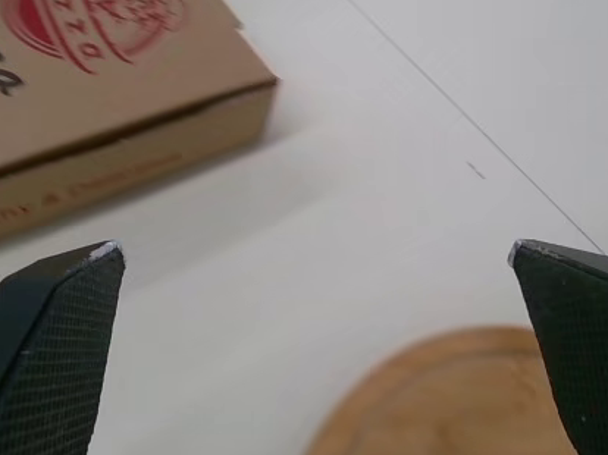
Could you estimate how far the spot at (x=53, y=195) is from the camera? 0.205 metres
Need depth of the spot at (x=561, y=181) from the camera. 0.304 metres
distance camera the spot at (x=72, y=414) 0.076 metres
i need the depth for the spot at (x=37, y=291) 0.072 metres
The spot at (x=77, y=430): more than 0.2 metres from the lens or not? nope
